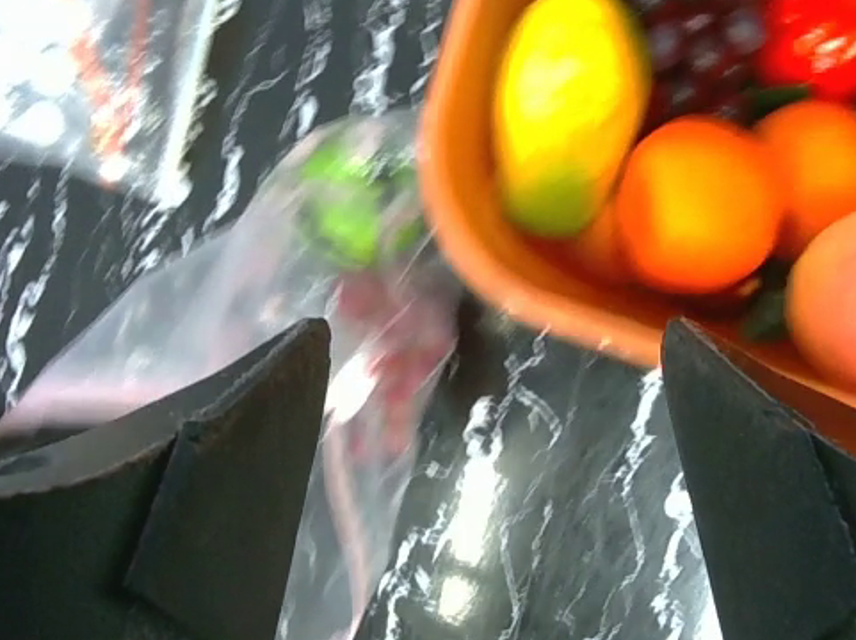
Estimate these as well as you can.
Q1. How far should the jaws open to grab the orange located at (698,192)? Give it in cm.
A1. around 6.7 cm

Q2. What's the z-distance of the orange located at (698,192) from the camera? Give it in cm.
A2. around 27.5 cm

